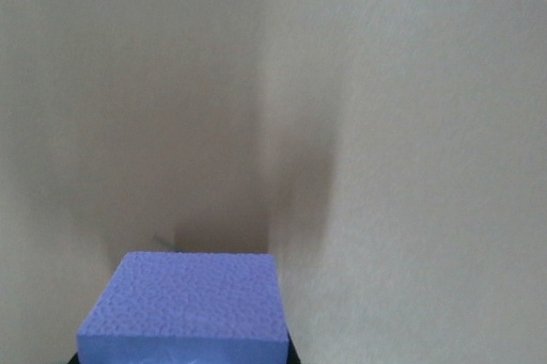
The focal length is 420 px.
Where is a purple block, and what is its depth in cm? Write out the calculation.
Location: (183, 339)
Edge pixels: (79, 352), (286, 352)
Apparent span = 286 - 79 = 207 px
True span ≈ 5.7 cm
Distance from the camera = focal length * true span / apparent span = 420 * 5.7 / 207 = 11.6 cm
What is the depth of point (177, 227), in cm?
18.2
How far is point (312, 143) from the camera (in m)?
0.168
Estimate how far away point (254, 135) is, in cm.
17.0
